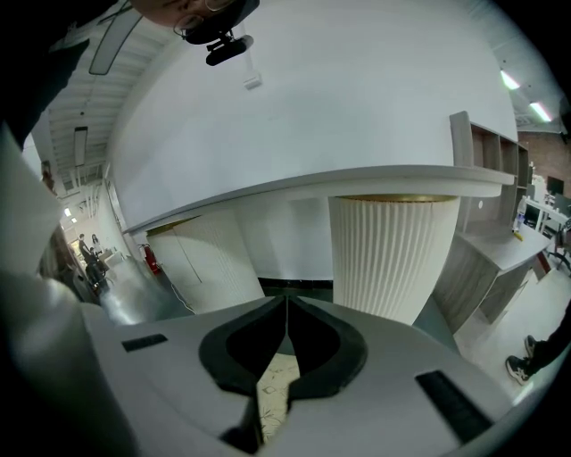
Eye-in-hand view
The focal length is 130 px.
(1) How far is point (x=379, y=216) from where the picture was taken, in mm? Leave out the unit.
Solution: 189
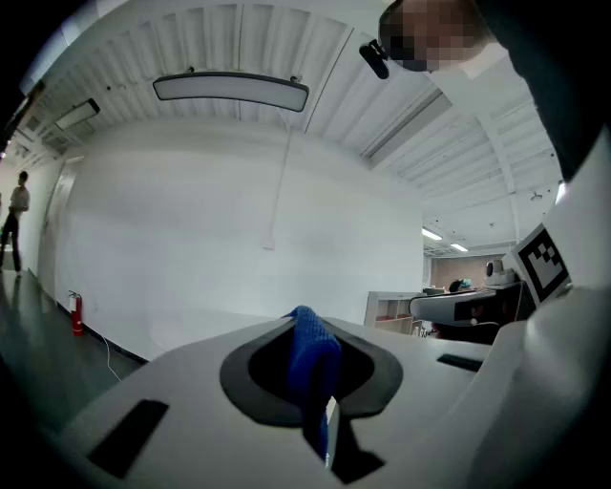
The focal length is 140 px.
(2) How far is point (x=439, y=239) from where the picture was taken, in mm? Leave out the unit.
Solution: 2620
